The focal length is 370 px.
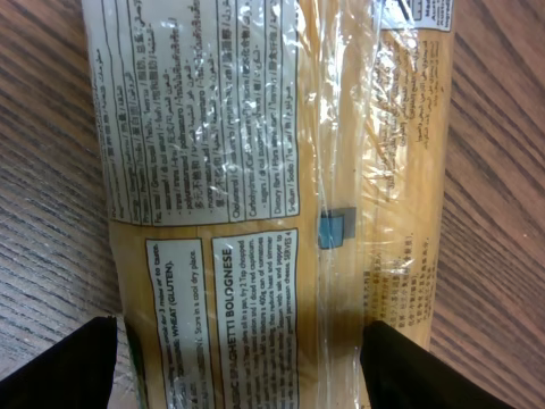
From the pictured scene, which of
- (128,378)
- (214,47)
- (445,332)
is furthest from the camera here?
(445,332)

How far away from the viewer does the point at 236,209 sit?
7.0 centimetres

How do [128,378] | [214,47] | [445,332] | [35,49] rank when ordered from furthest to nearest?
1. [445,332]
2. [128,378]
3. [35,49]
4. [214,47]

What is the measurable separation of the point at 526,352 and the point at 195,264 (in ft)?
0.50

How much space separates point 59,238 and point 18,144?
0.03 metres

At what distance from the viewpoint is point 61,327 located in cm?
10.0

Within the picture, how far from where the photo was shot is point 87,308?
0.10m

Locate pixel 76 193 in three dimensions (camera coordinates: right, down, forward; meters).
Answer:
(-0.052, -0.003, 0.093)

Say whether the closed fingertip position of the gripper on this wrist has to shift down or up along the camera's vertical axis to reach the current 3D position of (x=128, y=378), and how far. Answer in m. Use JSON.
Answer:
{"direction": "down", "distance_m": 0.020}

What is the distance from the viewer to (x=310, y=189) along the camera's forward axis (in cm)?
7.4

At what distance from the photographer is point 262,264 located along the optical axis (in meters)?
0.07

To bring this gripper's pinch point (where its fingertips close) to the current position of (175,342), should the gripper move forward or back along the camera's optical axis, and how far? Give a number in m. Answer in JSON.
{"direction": "back", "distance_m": 0.019}

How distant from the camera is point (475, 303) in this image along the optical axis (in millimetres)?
142

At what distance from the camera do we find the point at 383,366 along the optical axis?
8.4cm

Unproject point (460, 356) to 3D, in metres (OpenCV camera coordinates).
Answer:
(0.071, 0.058, 0.146)

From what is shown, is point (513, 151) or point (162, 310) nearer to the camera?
point (162, 310)

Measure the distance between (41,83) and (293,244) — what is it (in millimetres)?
72

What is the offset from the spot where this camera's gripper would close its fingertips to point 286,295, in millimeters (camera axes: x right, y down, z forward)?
(11, -15, -17)

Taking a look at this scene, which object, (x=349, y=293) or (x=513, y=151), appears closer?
(x=349, y=293)

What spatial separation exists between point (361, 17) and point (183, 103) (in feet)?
0.12

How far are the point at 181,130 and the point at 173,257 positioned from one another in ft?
0.08

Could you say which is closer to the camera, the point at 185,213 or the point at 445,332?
the point at 185,213

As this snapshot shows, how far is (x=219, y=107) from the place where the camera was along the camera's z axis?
6.5 centimetres

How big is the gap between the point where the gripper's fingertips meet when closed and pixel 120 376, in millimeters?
45

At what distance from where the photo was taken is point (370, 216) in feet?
0.27

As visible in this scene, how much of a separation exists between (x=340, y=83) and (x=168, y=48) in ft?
0.11

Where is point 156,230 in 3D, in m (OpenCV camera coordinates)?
(-0.022, 0.005, 0.068)
